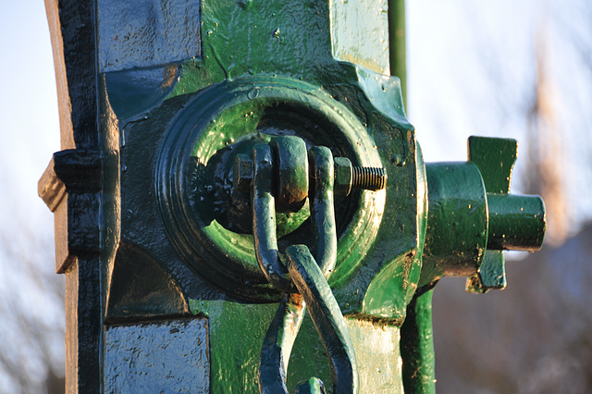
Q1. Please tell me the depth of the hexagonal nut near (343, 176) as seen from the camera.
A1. about 23 inches

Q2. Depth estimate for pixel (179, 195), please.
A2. about 23 inches

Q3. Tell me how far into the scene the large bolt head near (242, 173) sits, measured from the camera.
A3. about 22 inches

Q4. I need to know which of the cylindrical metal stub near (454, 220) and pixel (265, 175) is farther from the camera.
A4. the cylindrical metal stub near (454, 220)

